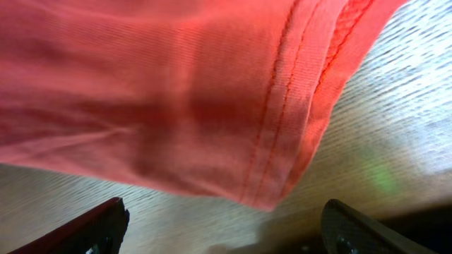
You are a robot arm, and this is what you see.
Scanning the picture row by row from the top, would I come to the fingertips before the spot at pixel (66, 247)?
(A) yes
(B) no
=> A
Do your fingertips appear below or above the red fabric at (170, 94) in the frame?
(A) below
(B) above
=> A
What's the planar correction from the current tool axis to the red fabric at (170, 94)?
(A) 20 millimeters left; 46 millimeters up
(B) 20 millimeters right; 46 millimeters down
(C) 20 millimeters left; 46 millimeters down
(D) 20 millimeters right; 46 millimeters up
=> A
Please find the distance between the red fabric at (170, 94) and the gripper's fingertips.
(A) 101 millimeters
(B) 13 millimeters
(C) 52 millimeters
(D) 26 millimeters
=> C
